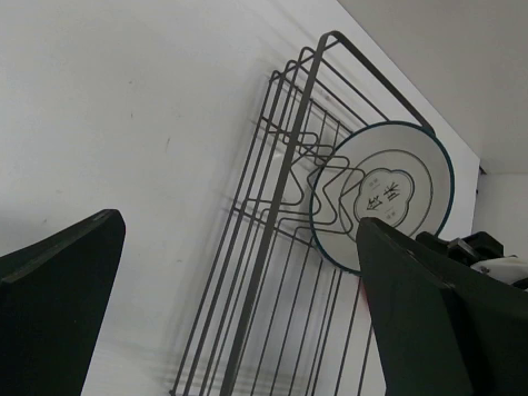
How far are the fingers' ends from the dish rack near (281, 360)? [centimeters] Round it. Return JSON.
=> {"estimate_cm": 43}
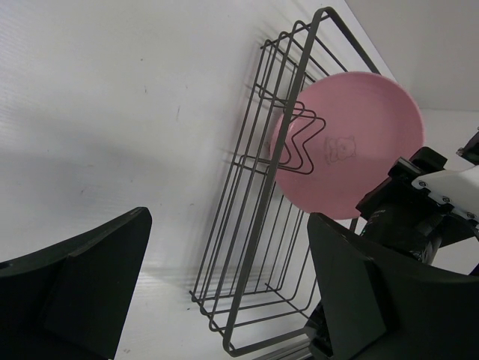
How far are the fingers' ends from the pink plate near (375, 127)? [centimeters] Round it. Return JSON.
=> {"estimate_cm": 31}
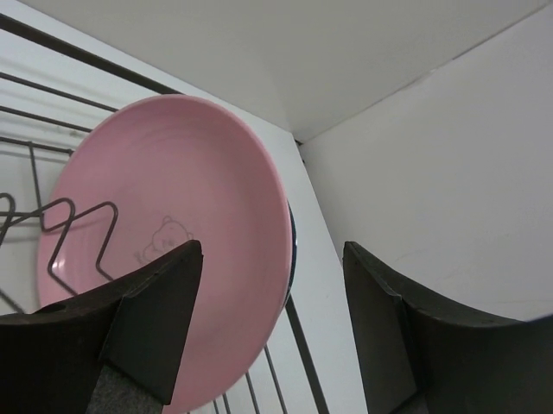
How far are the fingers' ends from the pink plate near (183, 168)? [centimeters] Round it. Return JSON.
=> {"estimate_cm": 11}
